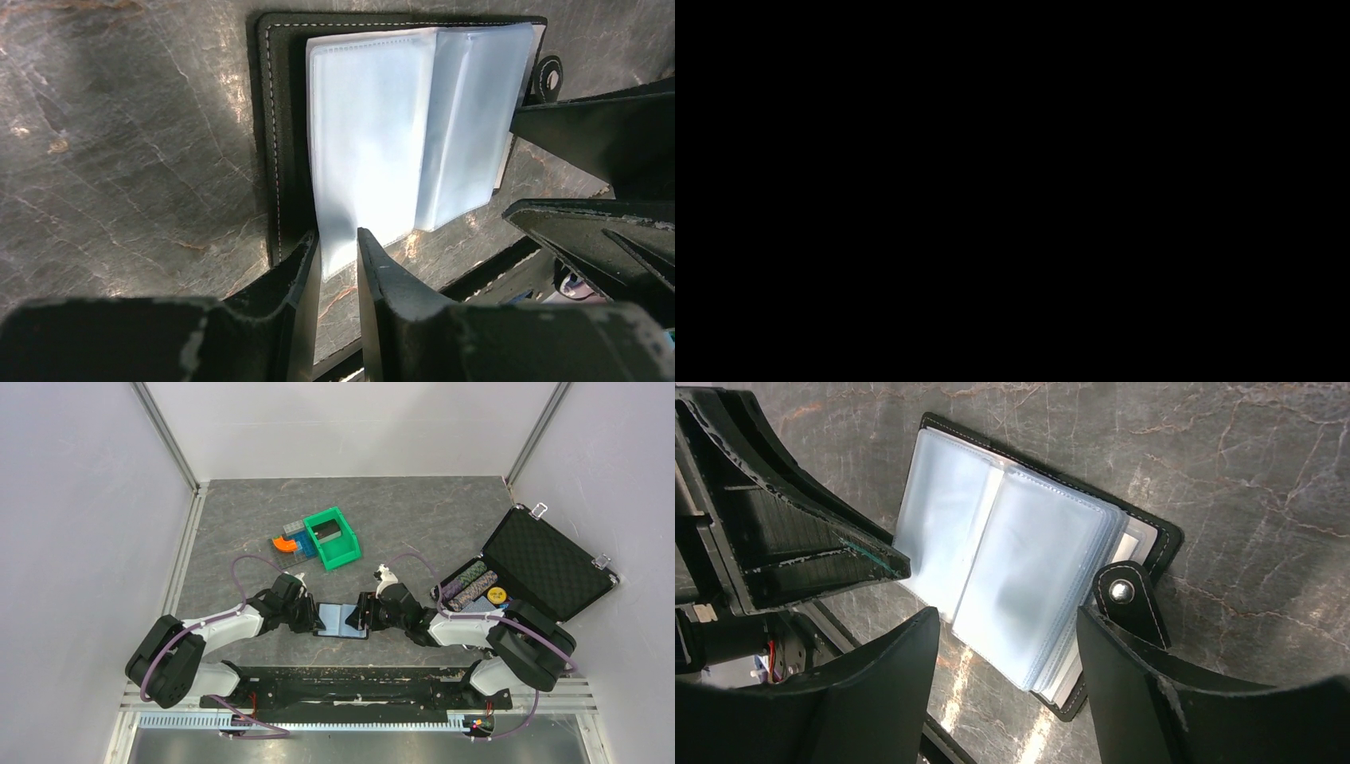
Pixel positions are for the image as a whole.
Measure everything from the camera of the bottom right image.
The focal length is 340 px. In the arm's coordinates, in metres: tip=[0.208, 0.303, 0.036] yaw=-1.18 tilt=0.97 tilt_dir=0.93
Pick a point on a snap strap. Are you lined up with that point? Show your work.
Snap strap: at (1129, 601)
Going straight down, the gripper lands at: (1029, 607)
Error right in the image ≈ 0.049 m
Error up in the image ≈ 0.008 m
Image right, in the arm's axes = (cos(yaw), sin(yaw)) = (cos(-1.18), sin(-1.18)) = (0.381, -0.925)
Image up, in the arm's axes = (-sin(yaw), cos(yaw)) = (0.925, 0.381)
Move = error right × image right + error up × image up = 0.049 × (0.381, -0.925) + 0.008 × (0.925, 0.381) = (0.026, -0.042) m
Goal = tip + move = (0.208, 0.303) + (0.026, -0.042) = (0.234, 0.261) m
Distance to move = √(0.026² + (-0.042)²) = 0.049 m
Lined up (within 0.02 m)? 0.049 ≥ 0.02, so no
